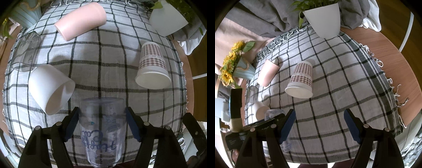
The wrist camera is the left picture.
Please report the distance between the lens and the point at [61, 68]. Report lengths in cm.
14.7 cm
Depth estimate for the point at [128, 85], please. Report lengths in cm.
15.9 cm
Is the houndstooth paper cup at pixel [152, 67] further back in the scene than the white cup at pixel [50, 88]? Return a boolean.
true
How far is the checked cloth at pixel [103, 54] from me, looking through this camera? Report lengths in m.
0.161 m
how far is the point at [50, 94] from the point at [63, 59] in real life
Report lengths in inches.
4.1 in
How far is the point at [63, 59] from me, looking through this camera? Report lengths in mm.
149 mm
